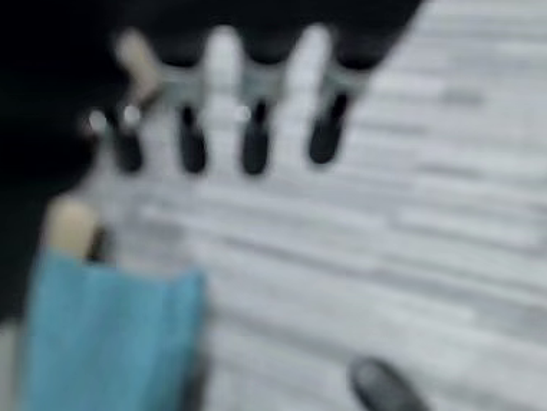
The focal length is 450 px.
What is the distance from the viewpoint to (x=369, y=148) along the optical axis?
70.8 cm

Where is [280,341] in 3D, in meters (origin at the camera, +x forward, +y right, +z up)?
(0.622, 0.010, -0.190)

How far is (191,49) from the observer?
0.11m

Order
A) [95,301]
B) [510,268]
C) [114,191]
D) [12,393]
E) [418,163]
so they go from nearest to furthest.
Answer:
[12,393] < [95,301] < [510,268] < [418,163] < [114,191]

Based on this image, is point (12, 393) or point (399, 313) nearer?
point (12, 393)

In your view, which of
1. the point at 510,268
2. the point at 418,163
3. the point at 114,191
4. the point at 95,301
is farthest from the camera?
the point at 114,191

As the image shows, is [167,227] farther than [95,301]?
Yes

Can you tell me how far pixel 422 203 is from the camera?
648mm

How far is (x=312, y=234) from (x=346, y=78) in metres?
0.55

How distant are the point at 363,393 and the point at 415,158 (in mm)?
335

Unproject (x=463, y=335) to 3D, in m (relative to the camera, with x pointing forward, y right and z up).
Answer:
(0.569, 0.231, -0.160)

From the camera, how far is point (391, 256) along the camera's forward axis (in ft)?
2.07

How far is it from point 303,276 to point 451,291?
0.19 meters

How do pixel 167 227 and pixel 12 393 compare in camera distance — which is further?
pixel 167 227

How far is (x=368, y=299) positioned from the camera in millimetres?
615

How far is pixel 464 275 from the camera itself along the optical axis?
59.5 centimetres

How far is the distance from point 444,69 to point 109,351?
0.62 m

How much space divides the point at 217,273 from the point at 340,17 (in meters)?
0.63

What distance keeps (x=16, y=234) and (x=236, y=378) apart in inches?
23.26

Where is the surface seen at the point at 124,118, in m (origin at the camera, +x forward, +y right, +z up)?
(0.150, -0.050, 0.029)

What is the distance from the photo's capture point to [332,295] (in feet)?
2.06

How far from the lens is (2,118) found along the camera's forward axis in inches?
2.56

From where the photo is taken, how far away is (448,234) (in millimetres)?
621
